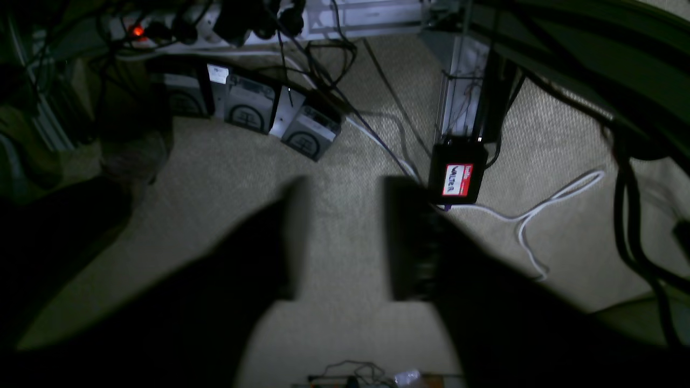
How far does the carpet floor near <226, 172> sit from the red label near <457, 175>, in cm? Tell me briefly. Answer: About 51.0 centimeters apart.
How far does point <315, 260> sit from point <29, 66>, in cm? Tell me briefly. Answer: About 69.4 centimeters apart.
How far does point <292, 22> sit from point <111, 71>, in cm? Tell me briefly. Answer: About 35.3 centimeters apart.
